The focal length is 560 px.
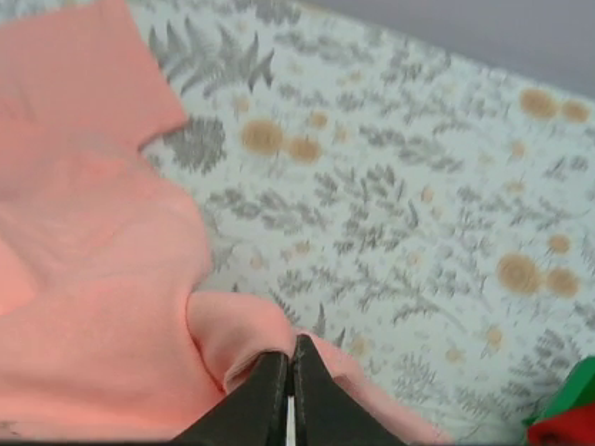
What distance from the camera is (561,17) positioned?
0.565 m

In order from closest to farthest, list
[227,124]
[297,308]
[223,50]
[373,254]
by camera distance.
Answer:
[297,308]
[373,254]
[227,124]
[223,50]

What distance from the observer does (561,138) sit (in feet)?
1.880

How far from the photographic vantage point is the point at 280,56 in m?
0.580

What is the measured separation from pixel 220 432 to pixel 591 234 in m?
0.526

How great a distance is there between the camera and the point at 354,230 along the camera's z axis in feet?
1.617

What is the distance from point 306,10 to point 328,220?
254 mm

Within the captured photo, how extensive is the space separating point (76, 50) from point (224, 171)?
0.194m

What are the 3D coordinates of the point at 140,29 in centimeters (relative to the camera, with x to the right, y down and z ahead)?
(-15.7, -19.2, 57.5)

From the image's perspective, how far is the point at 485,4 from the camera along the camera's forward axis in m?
0.579

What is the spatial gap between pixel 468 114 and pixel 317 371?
1.673ft

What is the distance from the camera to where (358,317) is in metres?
0.454

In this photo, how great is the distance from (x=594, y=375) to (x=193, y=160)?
366 mm

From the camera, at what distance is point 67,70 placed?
0.536 meters

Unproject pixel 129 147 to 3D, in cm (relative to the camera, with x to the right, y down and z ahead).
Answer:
(-14.8, -6.6, 49.8)

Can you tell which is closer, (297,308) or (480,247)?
(297,308)

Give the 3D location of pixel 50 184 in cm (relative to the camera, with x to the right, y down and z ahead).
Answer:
(-19.4, -3.0, 44.2)

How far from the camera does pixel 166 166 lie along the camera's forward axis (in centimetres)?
50.1

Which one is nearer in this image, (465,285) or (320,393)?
(320,393)

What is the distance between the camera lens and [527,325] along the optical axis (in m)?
0.468

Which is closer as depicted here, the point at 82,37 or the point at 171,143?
the point at 171,143

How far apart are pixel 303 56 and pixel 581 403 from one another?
406 mm

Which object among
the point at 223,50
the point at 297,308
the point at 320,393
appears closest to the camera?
the point at 320,393
